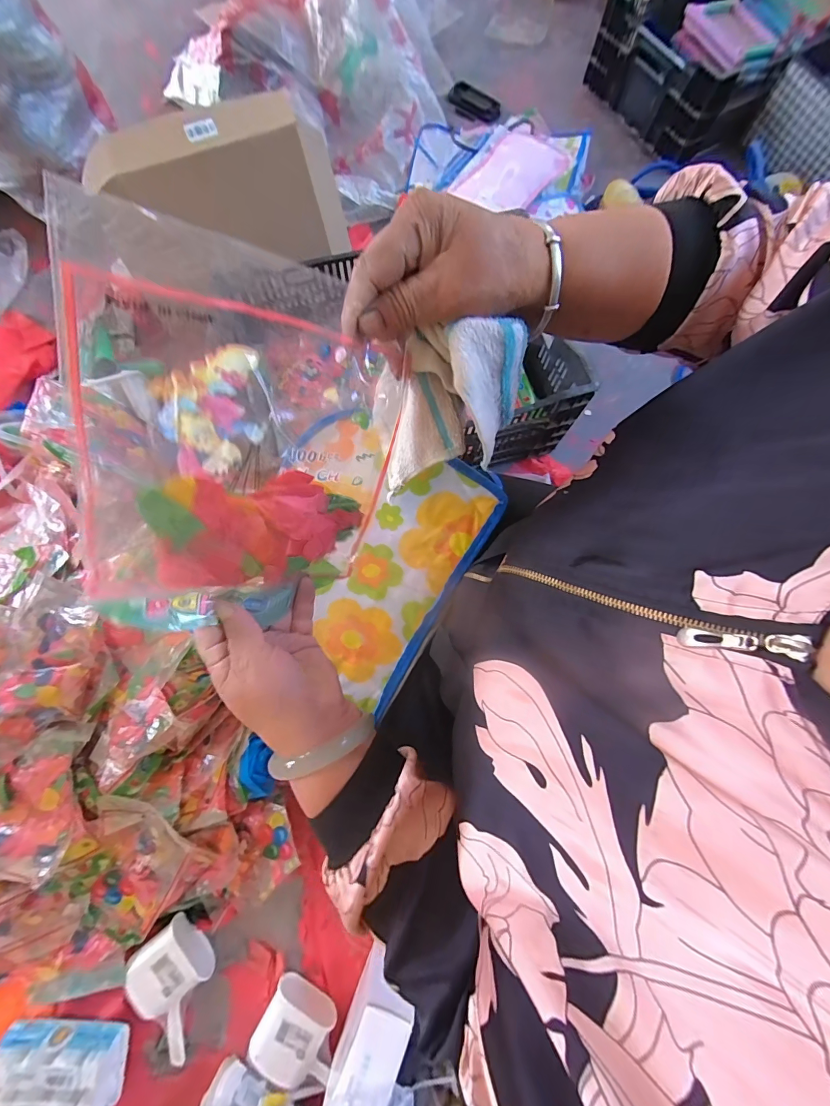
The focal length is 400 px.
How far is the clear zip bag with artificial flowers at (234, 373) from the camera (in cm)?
24.6
